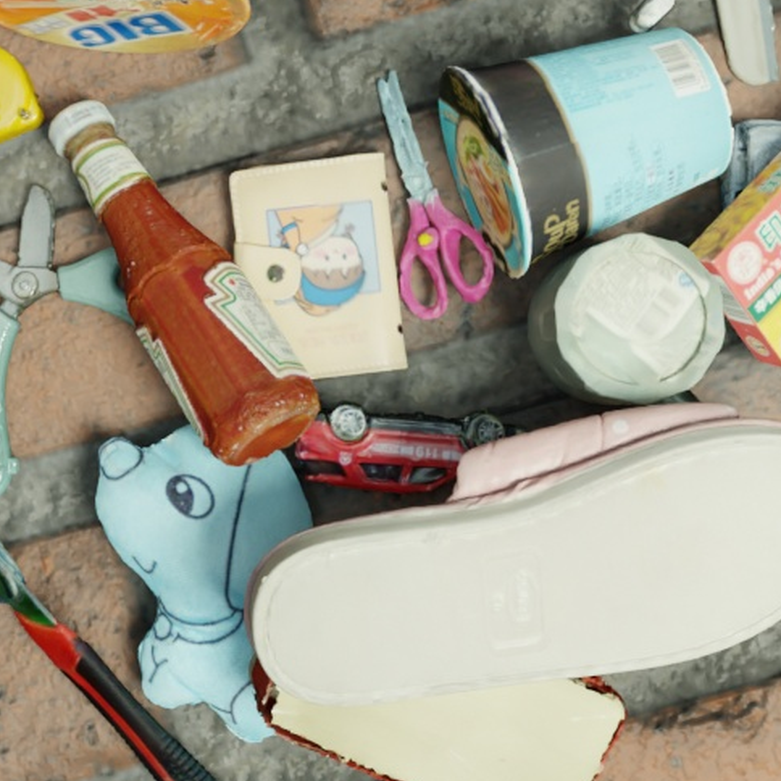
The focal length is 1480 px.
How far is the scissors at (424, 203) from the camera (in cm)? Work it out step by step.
Opposite edges: (393, 70), (421, 319)
Physical size parallel to the image plane ~ 13.0 cm
Apparent size = sqrt((421 - 393)**2 + (319 - 70)**2) = 251 px
Depth = focal length * physical size / apparent size = 1480 * 13.0 / 251 = 76.7 cm
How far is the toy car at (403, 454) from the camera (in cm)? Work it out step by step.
Opposite edges: (316, 419), (514, 434)
Physical size parallel to the image plane ~ 10.1 cm
Apparent size = sqrt((514 - 316)**2 + (434 - 419)**2) = 199 px
Depth = focal length * physical size / apparent size = 1480 * 10.1 / 199 = 75.1 cm
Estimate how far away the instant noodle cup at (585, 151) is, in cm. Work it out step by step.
Opposite edges: (457, 187), (711, 58)
Physical size parallel to the image plane ~ 14.2 cm
Apparent size = sqrt((711 - 457)**2 + (187 - 58)**2) = 285 px
Depth = focal length * physical size / apparent size = 1480 * 14.2 / 285 = 73.7 cm
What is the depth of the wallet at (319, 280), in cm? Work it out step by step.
Opposite edges: (307, 159), (331, 378)
Physical size parallel to the image plane ~ 11.5 cm
Apparent size = sqrt((331 - 307)**2 + (378 - 159)**2) = 220 px
Depth = focal length * physical size / apparent size = 1480 * 11.5 / 220 = 77.4 cm
